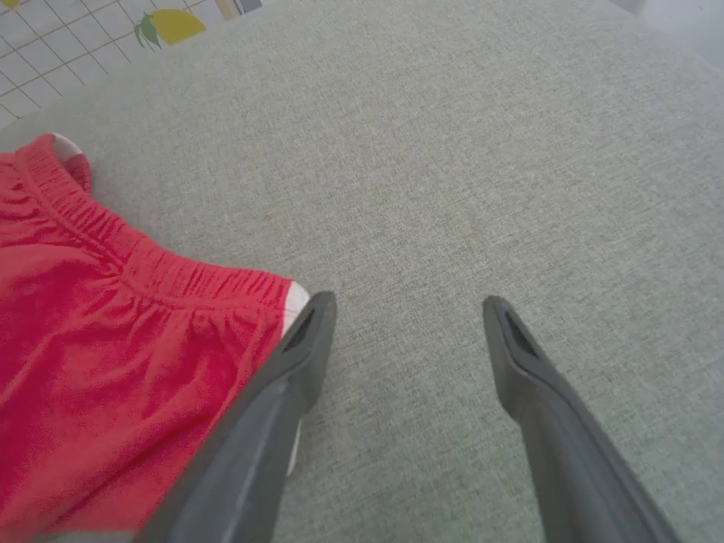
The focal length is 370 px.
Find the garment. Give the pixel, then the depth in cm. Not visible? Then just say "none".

(x=63, y=339), 16 cm

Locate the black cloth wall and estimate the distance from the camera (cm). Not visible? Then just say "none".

none

